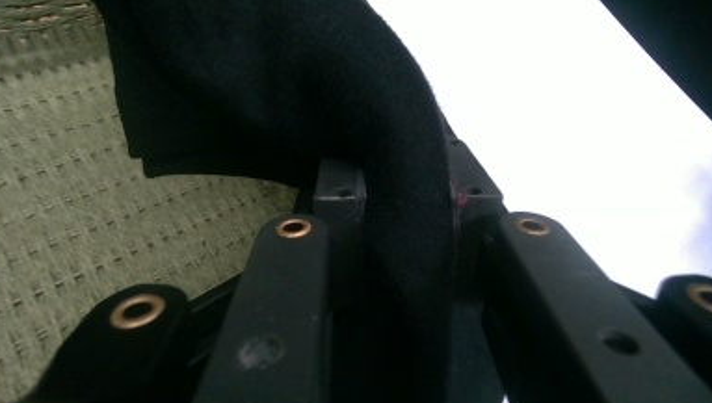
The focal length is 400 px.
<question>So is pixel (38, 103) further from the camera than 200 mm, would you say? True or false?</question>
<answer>True</answer>
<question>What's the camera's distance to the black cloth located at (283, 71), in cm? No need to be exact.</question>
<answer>10 cm</answer>
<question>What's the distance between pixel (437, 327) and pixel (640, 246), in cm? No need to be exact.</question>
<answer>39 cm</answer>
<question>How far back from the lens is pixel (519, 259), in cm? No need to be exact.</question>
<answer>7 cm</answer>
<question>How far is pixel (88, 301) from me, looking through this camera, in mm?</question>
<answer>243 mm</answer>
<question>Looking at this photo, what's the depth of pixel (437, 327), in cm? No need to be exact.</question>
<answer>8 cm</answer>
